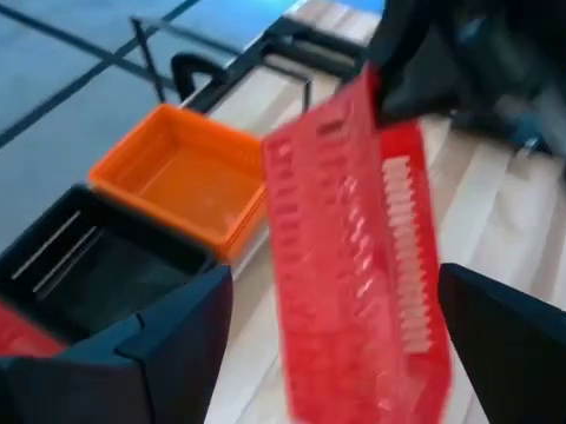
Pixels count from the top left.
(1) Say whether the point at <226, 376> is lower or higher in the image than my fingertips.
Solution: Lower.
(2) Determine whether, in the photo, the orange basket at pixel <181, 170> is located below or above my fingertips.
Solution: Above.
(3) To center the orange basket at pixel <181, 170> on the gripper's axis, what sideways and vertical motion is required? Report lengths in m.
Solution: 0.141 metres to the left, then 0.039 metres down.
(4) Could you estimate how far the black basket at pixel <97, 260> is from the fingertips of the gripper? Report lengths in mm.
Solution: 326 millimetres.
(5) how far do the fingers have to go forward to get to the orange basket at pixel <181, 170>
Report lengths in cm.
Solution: 30.9 centimetres.
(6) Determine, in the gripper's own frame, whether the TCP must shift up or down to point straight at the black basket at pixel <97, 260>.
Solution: Down.
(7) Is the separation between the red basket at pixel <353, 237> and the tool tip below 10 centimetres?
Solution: Yes.
